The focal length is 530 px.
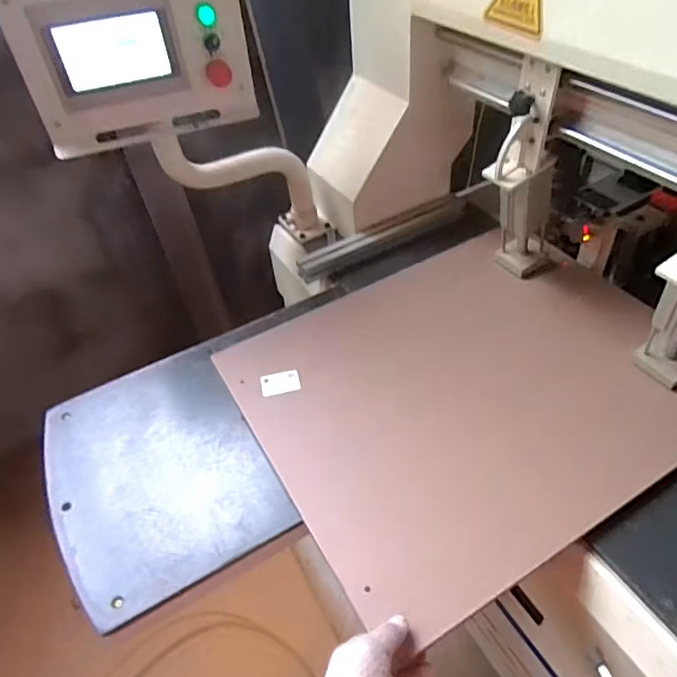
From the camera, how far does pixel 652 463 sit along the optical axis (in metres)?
0.720

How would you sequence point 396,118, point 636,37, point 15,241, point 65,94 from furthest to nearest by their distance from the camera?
point 15,241, point 396,118, point 65,94, point 636,37

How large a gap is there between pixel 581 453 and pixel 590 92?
19.96 inches

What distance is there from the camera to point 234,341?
940 mm

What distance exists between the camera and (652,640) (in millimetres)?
611

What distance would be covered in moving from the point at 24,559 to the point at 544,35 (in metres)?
1.733

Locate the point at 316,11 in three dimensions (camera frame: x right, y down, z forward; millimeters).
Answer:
(-54, -781, 1263)

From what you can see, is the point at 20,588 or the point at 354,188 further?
the point at 20,588

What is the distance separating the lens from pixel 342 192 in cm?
106.3

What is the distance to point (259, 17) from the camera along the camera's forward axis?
1210mm

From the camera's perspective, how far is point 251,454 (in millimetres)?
792

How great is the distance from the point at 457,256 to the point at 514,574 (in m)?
0.567

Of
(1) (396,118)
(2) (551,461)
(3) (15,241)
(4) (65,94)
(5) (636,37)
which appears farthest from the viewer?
(3) (15,241)

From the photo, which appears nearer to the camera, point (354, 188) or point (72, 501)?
point (72, 501)

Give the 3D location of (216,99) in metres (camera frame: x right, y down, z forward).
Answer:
(-0.212, -0.414, 0.915)

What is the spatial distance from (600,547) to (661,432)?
0.194 meters

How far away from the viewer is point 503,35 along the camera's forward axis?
0.753m

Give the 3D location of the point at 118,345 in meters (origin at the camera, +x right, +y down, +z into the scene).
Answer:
(-0.693, 0.024, 1.658)

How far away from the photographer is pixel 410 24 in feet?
2.967

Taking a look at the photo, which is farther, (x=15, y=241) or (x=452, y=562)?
(x=15, y=241)

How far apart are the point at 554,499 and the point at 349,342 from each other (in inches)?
15.08

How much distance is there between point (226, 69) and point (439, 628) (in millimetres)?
878

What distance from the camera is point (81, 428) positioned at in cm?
85.1
